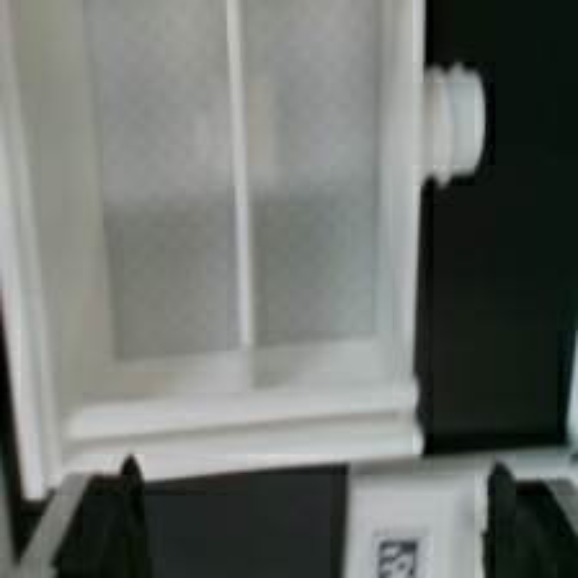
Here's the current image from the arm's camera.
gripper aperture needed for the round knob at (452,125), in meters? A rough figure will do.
Approximately 0.02 m.
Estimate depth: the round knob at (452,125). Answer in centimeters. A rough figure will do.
Approximately 15 cm.
